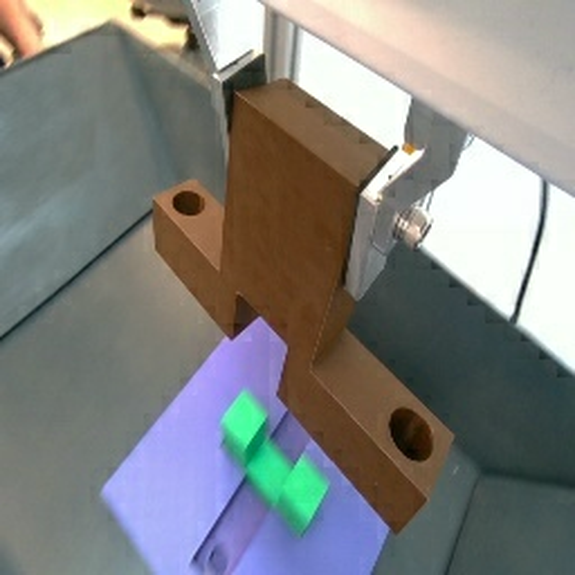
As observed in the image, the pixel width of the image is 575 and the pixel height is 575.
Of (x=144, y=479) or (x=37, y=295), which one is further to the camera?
(x=37, y=295)

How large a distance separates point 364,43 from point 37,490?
457 millimetres

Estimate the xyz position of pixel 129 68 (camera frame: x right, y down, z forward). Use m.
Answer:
(-0.236, -0.255, 0.540)

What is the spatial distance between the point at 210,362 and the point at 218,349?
0.052 feet

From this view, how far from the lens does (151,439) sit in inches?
14.00

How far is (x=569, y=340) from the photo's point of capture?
1.277ft

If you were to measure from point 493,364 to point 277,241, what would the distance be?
0.328 meters

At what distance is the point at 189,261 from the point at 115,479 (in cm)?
22.9

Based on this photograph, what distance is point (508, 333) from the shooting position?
0.350m

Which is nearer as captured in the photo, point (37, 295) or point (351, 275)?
point (351, 275)

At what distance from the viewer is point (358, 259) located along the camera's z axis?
0.413 feet

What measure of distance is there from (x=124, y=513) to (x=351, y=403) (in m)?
0.272

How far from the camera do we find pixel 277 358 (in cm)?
40.9

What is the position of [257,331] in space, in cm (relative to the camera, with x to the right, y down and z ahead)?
(-2.9, 4.0, 42.2)

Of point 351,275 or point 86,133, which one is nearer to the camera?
point 351,275

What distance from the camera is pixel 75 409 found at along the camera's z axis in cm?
41.4

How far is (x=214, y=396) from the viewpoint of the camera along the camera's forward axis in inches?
15.04

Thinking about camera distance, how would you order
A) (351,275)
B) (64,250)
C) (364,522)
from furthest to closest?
(64,250) > (364,522) > (351,275)

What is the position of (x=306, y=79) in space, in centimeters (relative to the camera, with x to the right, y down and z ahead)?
(3.4, -21.0, 47.2)

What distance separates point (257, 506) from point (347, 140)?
312 millimetres

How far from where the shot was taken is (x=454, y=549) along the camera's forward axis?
1.258 ft

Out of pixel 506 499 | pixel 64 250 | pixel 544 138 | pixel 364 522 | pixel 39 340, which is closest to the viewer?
pixel 544 138

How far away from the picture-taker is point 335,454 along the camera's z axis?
0.548ft
